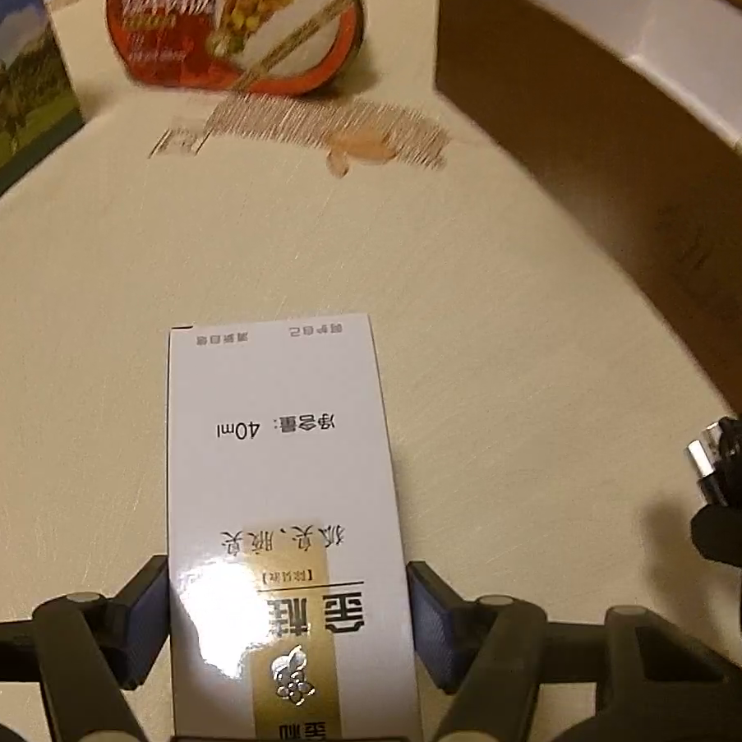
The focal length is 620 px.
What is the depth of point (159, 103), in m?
0.427
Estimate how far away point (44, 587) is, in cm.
25.3
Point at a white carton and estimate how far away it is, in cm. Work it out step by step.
Position in the image: (283, 525)
Endpoints: (167, 544), (399, 527)
Size in the image = √((399 − 167)² + (544 − 527)²) = 233 px
Real size ≈ 5.6 cm
Depth = focal length × real size ÷ size in the image = 620 × 5.6 ÷ 233 = 14.9 cm
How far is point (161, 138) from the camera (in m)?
0.402
